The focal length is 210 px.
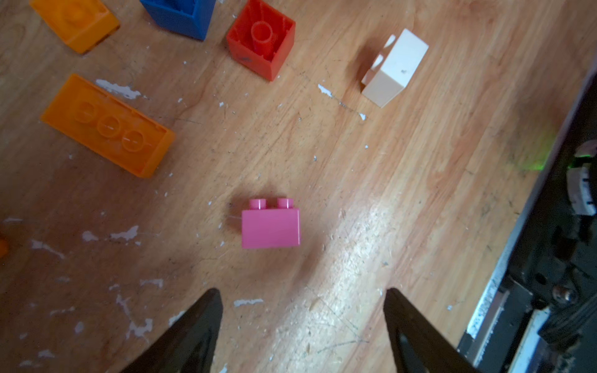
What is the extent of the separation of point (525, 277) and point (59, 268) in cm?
32.1

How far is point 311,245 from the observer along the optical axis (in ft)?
0.484

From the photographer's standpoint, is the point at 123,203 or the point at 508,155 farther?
the point at 508,155

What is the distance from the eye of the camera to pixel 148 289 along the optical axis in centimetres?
13.3

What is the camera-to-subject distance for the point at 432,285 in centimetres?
15.6

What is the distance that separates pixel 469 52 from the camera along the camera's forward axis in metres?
0.174

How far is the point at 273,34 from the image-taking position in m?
0.141

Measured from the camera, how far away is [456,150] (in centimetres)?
16.6

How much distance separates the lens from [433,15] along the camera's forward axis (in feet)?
0.564

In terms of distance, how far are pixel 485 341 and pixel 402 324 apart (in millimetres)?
151

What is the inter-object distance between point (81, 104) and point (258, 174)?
110 mm

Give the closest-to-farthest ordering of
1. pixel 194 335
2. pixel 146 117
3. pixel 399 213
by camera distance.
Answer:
1. pixel 194 335
2. pixel 146 117
3. pixel 399 213

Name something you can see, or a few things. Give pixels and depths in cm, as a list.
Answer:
- pink brick (271, 227): 11.5 cm
- upturned red brick (261, 39): 14.0 cm
- blue brick (181, 14): 12.5 cm
- long orange brick (108, 126): 12.6 cm
- white brick (394, 67): 13.0 cm

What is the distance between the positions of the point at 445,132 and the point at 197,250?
0.201 metres

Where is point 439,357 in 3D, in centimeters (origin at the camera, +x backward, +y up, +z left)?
(-5.8, -4.6, -3.8)

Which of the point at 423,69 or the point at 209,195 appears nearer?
the point at 209,195

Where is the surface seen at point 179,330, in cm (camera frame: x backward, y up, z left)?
(-7.1, -4.8, 4.2)

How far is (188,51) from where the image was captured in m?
0.146
